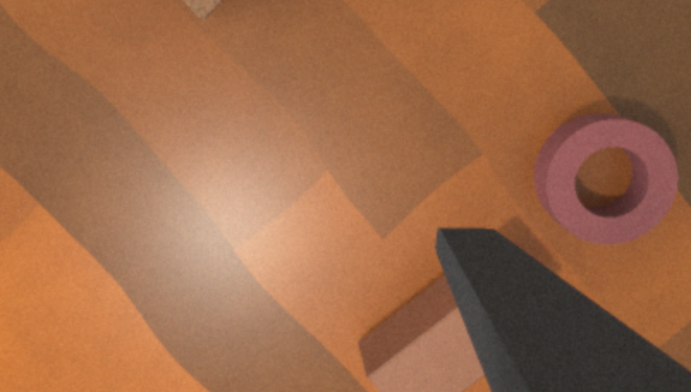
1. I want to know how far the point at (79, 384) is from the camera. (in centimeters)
Depth: 44.5 centimeters.
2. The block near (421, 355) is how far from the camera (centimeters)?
The camera is 41.1 centimeters from the block near (421, 355).
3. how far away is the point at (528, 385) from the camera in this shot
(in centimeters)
Maybe 10.0 centimeters.
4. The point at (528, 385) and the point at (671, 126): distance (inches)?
About 14.4 inches.
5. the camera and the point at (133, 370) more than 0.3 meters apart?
Yes.
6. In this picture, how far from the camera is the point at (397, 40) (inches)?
Estimated at 16.5 inches.
